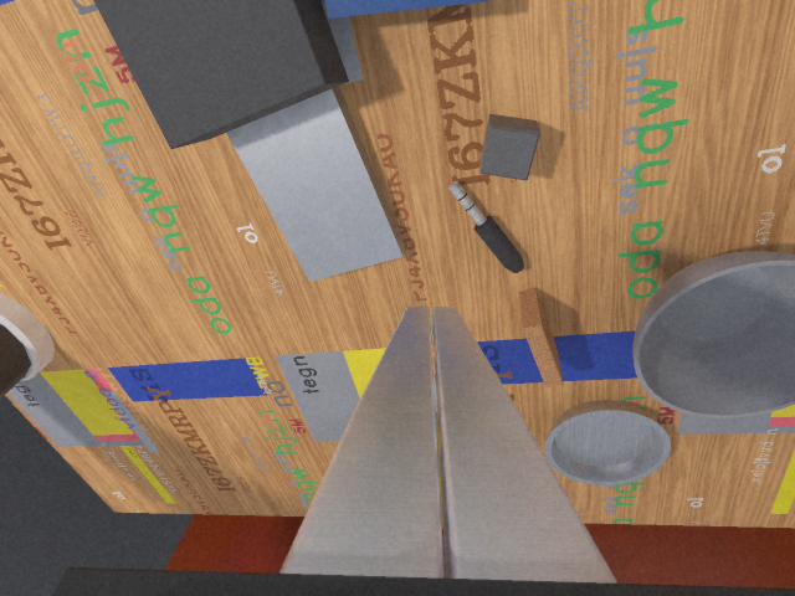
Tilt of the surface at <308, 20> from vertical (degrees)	1
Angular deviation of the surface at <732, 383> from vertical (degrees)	27
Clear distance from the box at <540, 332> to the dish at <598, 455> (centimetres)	5.6
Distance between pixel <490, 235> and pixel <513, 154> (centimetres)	5.3
